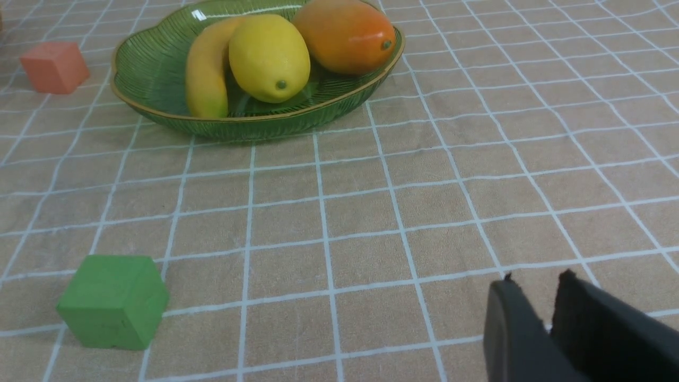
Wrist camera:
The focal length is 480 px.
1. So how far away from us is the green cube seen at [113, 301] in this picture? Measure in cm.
22.9 cm
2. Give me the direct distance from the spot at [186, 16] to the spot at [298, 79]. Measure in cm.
19.5 cm
